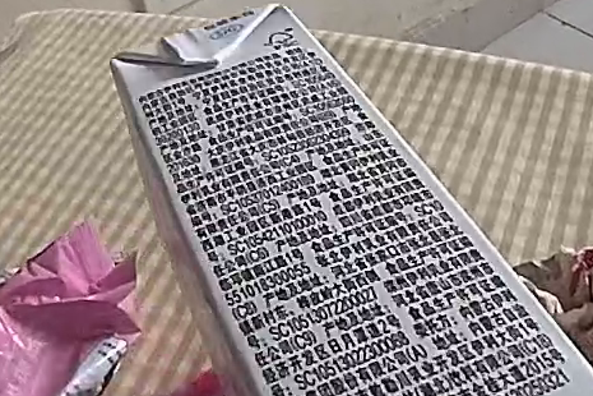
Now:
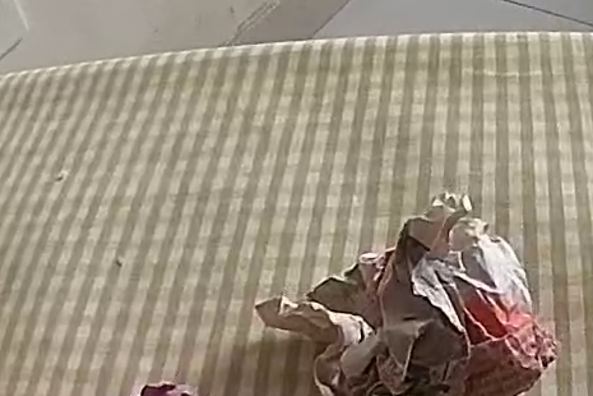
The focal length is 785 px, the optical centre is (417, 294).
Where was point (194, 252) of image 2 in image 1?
hidden
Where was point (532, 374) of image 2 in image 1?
out of view
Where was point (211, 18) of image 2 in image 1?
[379, 19]
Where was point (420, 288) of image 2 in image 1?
out of view
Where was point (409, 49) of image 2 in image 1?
out of view
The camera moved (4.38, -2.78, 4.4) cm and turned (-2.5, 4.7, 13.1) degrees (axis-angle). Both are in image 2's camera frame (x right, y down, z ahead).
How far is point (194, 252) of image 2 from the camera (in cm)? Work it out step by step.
Match in image 1: hidden, so can't triangulate
Depth ≈ 30.1 cm
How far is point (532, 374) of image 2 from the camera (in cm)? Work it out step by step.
Match in image 1: out of view, so can't triangulate
Depth ≈ 21.5 cm
